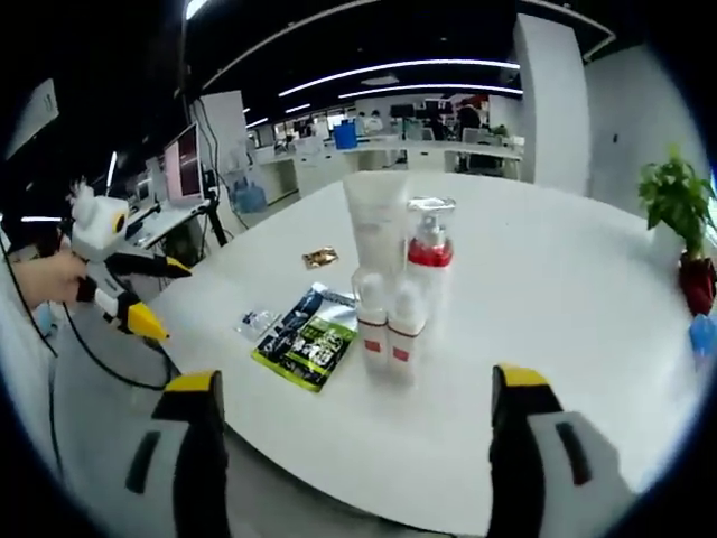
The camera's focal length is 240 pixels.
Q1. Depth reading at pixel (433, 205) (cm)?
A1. 17.7 centimeters

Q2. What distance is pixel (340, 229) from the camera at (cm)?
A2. 56.7 centimeters

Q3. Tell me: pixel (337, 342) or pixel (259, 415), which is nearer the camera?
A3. pixel (259, 415)

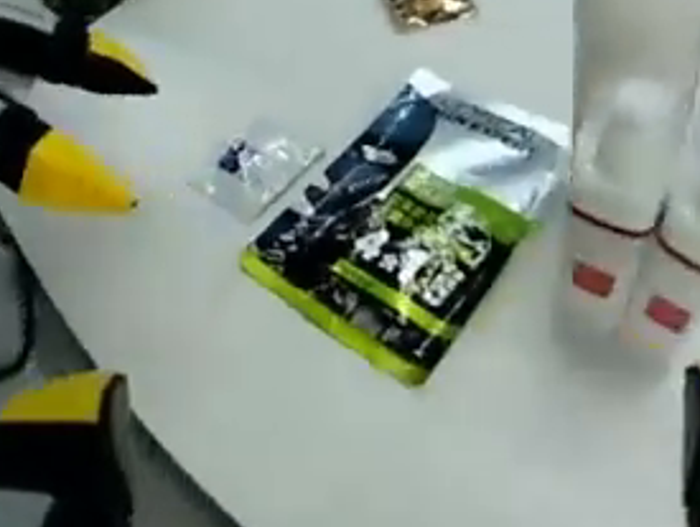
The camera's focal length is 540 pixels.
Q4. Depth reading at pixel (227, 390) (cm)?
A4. 23.0 centimeters

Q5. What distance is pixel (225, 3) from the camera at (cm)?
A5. 43.9 centimeters

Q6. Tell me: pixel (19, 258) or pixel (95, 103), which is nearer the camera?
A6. pixel (19, 258)

